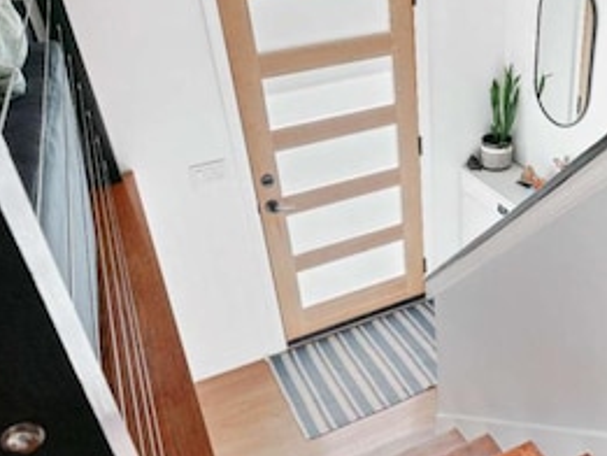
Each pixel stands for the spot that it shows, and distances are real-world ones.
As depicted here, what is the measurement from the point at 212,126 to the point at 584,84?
1.81 meters

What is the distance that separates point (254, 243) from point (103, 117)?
96 cm

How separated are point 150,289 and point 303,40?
168 centimetres

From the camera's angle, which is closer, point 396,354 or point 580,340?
point 580,340

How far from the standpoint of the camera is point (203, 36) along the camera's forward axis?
2.83 metres

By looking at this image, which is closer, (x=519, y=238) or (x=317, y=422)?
(x=519, y=238)

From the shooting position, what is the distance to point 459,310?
233 centimetres

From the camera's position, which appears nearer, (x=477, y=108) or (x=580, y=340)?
(x=580, y=340)

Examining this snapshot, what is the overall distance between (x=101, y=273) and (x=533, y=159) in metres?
2.54

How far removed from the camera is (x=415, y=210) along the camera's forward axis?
363cm

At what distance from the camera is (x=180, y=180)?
3.05 meters

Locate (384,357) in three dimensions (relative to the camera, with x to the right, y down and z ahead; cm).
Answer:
(51, 79, 358)

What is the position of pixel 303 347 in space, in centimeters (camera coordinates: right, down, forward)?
(3, 74, 373)

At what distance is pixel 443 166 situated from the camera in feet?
11.5

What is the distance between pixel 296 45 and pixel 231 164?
66 cm

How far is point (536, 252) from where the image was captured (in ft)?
5.32

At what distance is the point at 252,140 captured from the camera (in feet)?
10.2

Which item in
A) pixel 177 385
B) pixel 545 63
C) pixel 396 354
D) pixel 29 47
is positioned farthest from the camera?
pixel 396 354

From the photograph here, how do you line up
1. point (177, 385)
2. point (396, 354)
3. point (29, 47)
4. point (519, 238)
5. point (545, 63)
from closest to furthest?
point (177, 385)
point (519, 238)
point (29, 47)
point (545, 63)
point (396, 354)

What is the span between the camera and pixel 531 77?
316 centimetres

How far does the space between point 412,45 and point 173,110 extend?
4.17 feet

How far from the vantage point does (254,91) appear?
3.03m

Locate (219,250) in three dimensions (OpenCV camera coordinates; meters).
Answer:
(-0.41, 0.12, 3.28)
